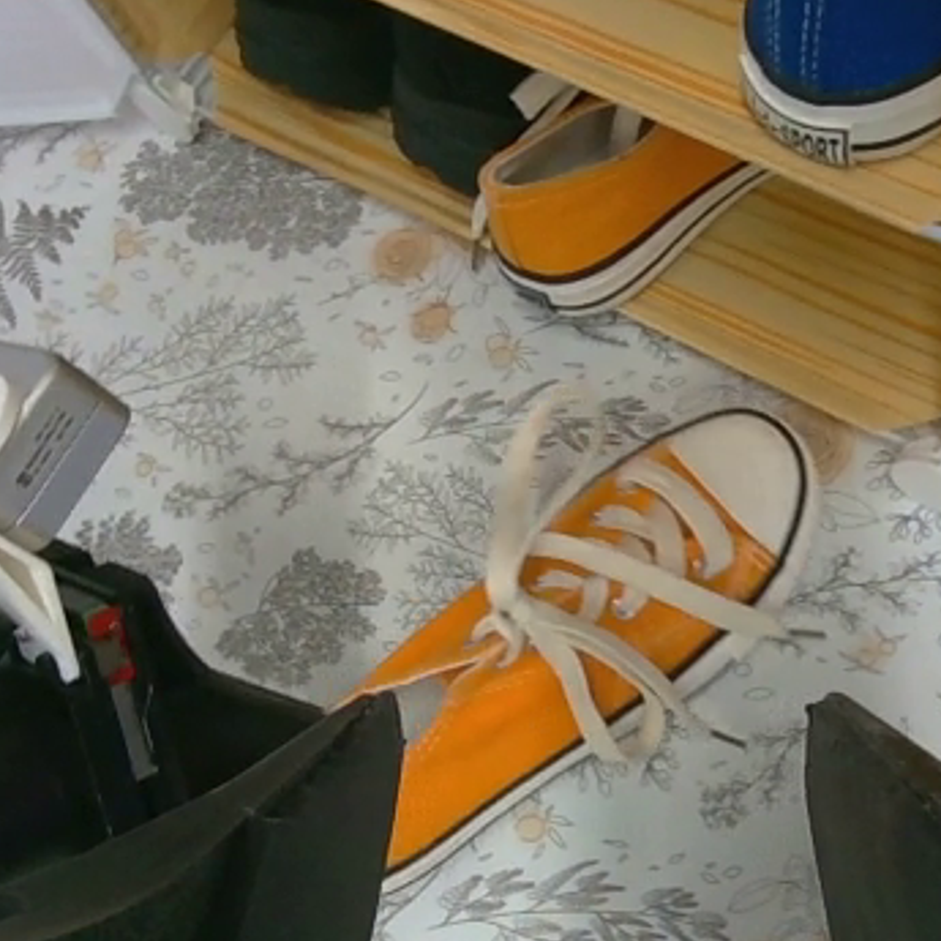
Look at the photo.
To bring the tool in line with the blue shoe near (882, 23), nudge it right.
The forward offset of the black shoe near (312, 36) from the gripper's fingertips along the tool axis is 0.390 m.
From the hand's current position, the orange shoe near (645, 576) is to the right.
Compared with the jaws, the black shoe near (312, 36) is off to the left.
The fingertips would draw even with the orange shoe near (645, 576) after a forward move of 0.164 m.
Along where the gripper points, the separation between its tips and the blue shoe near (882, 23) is 0.192 m.
